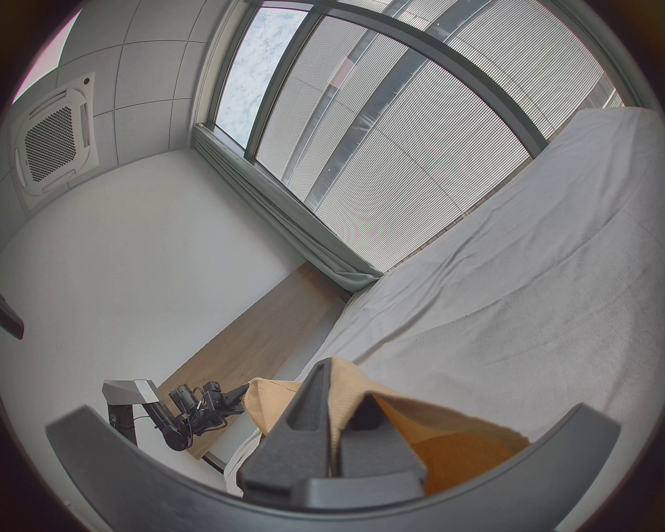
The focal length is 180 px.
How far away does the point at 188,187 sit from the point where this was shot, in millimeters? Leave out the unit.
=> 1298
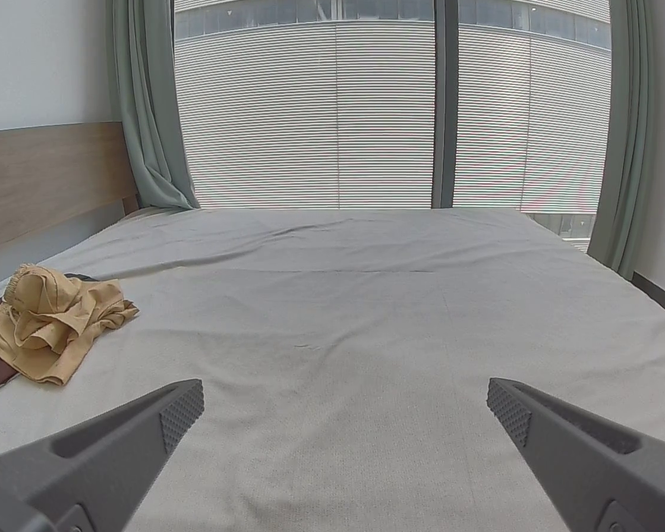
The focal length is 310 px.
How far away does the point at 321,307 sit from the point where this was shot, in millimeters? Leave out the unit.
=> 657
